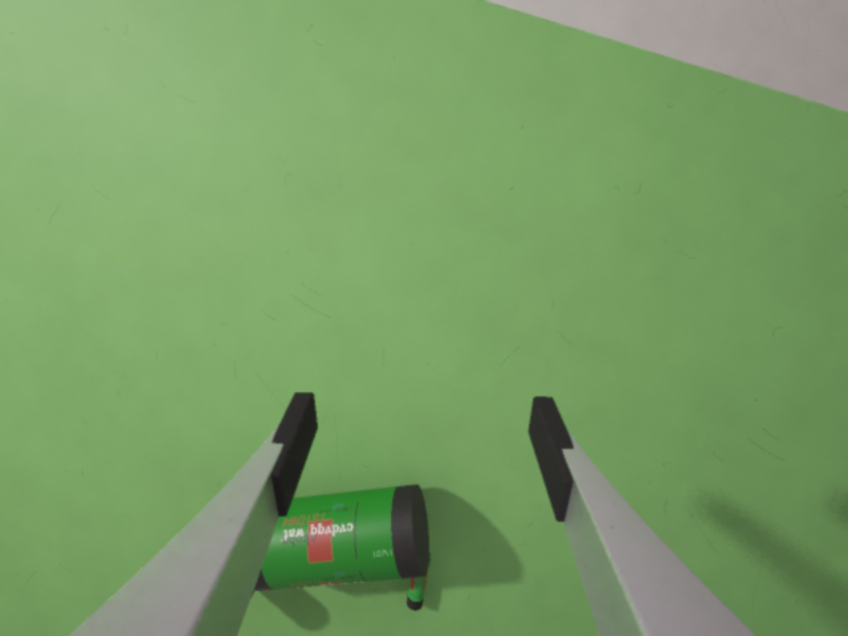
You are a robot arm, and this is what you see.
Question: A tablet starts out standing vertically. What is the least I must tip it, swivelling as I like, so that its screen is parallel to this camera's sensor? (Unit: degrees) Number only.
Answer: 75

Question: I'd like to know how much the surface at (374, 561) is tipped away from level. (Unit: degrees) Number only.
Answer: 5

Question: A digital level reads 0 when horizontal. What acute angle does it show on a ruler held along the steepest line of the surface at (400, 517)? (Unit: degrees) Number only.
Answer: 55

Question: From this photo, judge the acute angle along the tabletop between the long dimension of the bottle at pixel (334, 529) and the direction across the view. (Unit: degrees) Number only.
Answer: 11

